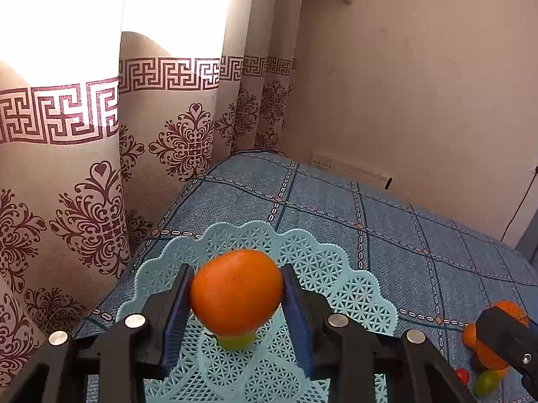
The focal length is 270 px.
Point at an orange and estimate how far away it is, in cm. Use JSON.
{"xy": [236, 291], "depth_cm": 9.9}
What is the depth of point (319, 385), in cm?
17.7
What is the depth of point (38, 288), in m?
0.27
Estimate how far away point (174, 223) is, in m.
0.32
